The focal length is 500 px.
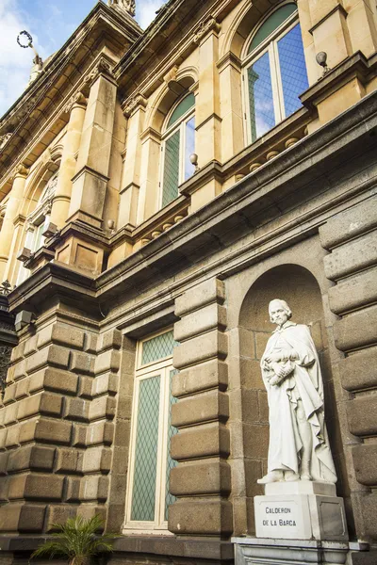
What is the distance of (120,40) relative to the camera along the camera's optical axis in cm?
1306

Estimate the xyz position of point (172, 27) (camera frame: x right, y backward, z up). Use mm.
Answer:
(-375, -11367, 5798)

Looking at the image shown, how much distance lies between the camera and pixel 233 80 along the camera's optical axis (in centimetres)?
952

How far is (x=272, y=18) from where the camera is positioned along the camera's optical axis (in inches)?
376

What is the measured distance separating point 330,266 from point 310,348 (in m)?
1.00

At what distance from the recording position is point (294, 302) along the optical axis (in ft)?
22.7

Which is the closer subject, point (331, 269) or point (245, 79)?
point (331, 269)

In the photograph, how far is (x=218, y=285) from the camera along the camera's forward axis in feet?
23.9

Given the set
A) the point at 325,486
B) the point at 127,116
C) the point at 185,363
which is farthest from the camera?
the point at 127,116

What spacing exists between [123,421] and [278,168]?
495 cm

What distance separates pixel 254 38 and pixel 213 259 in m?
5.11

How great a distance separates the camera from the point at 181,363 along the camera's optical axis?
7188mm

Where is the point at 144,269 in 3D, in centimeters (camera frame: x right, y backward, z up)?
(-75, -852, 22)

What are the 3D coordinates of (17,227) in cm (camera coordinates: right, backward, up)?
(-524, -1532, 169)

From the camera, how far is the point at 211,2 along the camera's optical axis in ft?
34.8

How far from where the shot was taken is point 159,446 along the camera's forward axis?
7.87 m

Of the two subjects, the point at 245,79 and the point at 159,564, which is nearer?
the point at 159,564

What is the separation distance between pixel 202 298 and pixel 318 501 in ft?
11.1

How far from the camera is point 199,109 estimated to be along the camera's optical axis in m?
9.62

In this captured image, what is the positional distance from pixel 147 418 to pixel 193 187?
3984 millimetres

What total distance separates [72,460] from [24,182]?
10.5 metres

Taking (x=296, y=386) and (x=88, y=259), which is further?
(x=88, y=259)

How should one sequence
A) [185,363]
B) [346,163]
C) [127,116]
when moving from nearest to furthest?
[346,163] < [185,363] < [127,116]
